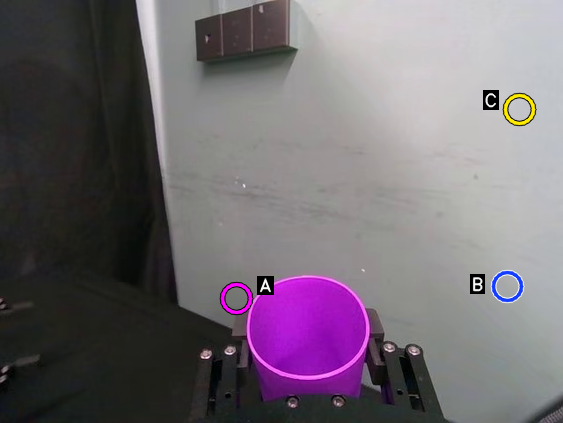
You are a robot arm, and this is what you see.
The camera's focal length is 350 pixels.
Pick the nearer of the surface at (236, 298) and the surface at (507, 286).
surface at (507, 286)

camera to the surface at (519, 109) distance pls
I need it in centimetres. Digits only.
51.0

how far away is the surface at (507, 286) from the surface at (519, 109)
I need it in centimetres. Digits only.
28.2

